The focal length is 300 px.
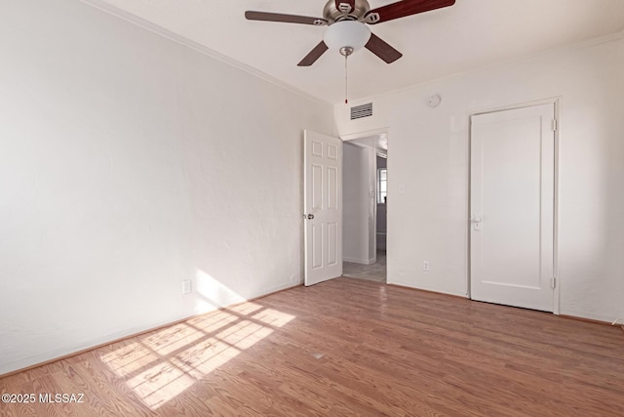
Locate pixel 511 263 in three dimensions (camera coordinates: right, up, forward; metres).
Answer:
(2.18, -0.60, 3.24)

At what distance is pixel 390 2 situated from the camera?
7.32 feet

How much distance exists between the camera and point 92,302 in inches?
89.3

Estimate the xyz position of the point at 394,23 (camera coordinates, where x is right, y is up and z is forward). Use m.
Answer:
(0.70, 1.57, 2.52)

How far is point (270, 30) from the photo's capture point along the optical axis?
2.63 m

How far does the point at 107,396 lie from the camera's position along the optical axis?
1.73 m

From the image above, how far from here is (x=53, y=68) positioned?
6.89 feet

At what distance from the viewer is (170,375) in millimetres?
1926

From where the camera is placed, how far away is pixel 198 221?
9.61 feet

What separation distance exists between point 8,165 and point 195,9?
68.1 inches

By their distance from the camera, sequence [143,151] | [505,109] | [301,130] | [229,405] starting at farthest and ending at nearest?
[301,130] → [505,109] → [143,151] → [229,405]

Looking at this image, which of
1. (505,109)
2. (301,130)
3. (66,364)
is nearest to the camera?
(66,364)

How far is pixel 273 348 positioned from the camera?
2293 millimetres

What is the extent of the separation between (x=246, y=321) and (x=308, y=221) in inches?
64.9

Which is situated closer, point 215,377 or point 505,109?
point 215,377

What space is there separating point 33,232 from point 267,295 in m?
2.29

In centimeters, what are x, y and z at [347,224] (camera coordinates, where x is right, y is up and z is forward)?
(71, -31, 589)

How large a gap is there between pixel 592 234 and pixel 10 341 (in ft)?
15.7

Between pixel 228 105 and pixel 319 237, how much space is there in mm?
2107

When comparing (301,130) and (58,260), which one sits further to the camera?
(301,130)

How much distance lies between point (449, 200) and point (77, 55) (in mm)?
3879

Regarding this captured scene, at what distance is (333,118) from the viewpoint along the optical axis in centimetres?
469

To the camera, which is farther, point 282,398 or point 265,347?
point 265,347
